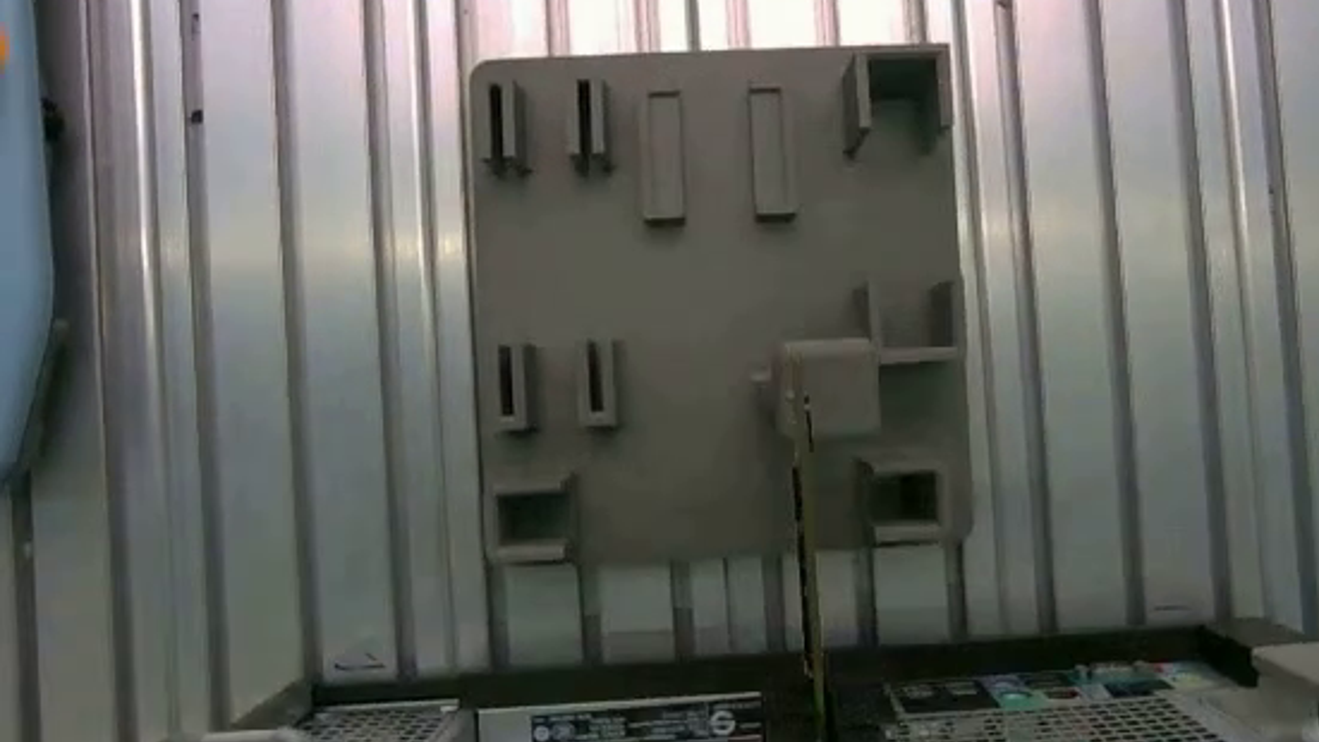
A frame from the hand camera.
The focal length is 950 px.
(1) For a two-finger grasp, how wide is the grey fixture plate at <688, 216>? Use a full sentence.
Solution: The span of the grey fixture plate at <688, 216> from edge to edge is 20.3 cm.
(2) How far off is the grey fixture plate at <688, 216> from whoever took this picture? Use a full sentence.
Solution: Seen from the camera, the grey fixture plate at <688, 216> lies at a depth of 40.5 cm.
